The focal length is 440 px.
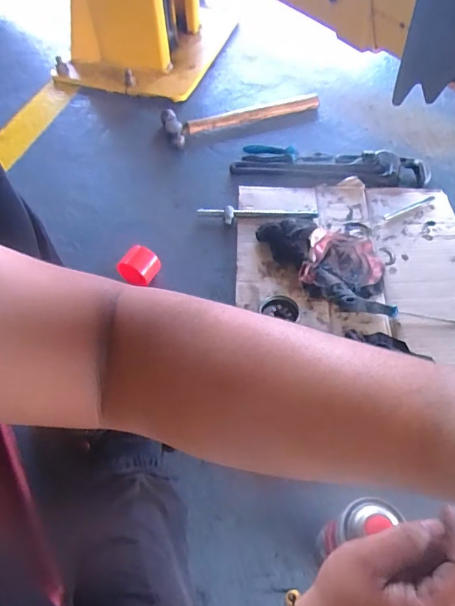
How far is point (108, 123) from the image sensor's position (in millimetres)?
1100

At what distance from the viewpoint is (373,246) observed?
0.849 metres

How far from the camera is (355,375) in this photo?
0.199m

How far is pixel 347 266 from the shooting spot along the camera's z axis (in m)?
0.806

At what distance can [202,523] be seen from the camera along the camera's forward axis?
23.43 inches

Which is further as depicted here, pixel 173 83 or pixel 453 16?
pixel 173 83

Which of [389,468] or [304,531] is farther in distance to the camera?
[304,531]

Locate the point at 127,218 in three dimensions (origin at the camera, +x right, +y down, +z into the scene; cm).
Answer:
(-21.0, -17.8, 91.4)

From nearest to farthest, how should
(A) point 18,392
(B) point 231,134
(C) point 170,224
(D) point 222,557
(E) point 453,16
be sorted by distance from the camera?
1. (A) point 18,392
2. (E) point 453,16
3. (D) point 222,557
4. (C) point 170,224
5. (B) point 231,134

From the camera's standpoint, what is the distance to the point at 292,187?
37.50 inches

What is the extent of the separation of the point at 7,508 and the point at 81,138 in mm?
829

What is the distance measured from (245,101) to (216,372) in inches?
43.25

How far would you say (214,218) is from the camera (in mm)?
906

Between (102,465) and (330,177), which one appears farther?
(330,177)

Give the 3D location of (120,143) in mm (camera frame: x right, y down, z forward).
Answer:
(-256, -383, 1047)

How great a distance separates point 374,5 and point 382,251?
407 mm

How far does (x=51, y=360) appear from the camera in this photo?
9.71 inches

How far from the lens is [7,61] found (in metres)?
1.268

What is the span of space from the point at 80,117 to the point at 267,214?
585mm

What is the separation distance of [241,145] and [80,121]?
0.417 m

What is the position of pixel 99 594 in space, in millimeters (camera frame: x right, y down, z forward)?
(-124, 283, 422)

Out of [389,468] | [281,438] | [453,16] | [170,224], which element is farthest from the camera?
[170,224]

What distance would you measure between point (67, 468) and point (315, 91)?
104.5 centimetres
